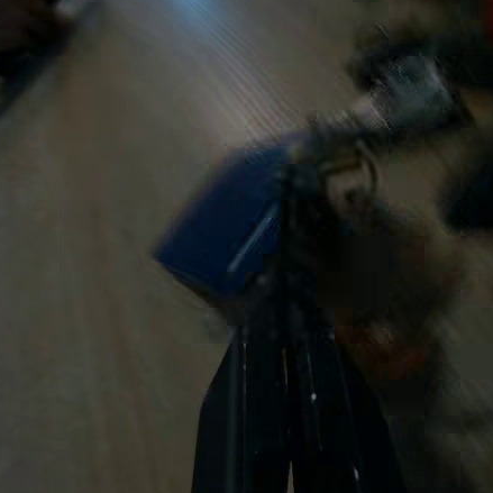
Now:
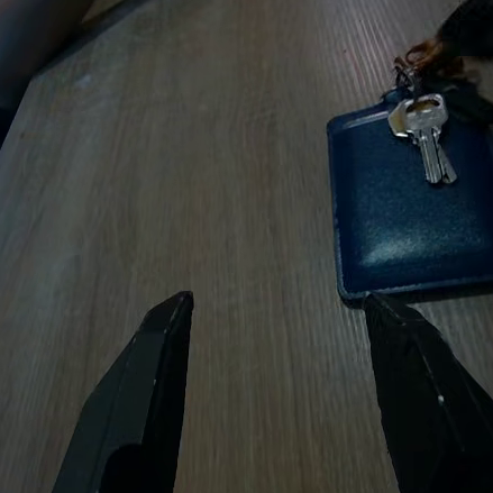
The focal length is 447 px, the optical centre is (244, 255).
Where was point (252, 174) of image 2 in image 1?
[86, 260]
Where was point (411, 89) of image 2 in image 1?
moved
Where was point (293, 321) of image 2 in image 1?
[137, 385]
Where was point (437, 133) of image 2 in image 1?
moved
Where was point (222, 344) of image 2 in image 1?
[79, 432]
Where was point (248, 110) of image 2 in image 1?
[77, 203]
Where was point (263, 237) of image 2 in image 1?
[102, 315]
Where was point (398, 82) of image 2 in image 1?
moved
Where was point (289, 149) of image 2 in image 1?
[114, 227]
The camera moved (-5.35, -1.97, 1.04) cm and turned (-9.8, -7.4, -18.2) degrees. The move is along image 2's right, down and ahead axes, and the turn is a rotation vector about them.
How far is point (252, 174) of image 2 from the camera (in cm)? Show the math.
In image 1: (86, 260)
Lens distortion: small
Corrected for the turn = (86, 260) rotated by (9.8, 7.4, 18.2) degrees = (163, 145)
Parallax in x = 163 − 252 = -89 px
Pixels from centre = 163 − 244 = -81 px
Depth = (focal length × move right − pixels from centre × move ahead) / parallax = (447 × (-5.35) − (-81) × 1.04) / (-89) = (-2391.45 − (-84.24)) / (-89) = -2307.21 / (-89) = 25.9 cm
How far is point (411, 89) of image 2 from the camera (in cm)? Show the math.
In image 1: it moved, so can't triangulate
Depth ≈ 22.9 cm
